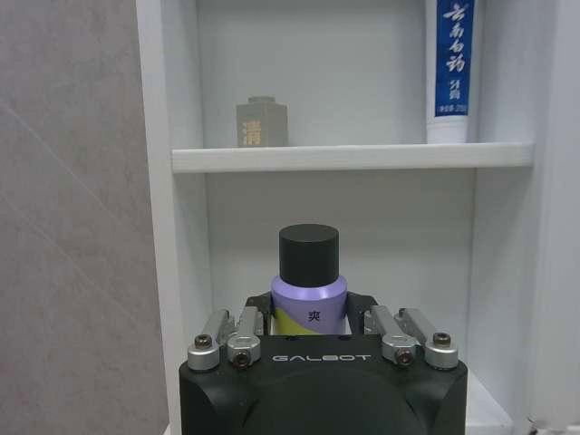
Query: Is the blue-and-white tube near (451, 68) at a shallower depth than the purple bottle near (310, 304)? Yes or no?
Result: No
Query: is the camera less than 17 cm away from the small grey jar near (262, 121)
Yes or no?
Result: No
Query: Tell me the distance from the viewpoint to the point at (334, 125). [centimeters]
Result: 34.4
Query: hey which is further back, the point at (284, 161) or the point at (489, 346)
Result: point at (489, 346)
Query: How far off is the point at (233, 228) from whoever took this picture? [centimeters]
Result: 36.2
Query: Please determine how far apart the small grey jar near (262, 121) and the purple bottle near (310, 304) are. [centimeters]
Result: 16.7
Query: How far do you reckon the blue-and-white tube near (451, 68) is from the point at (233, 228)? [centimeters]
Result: 24.4
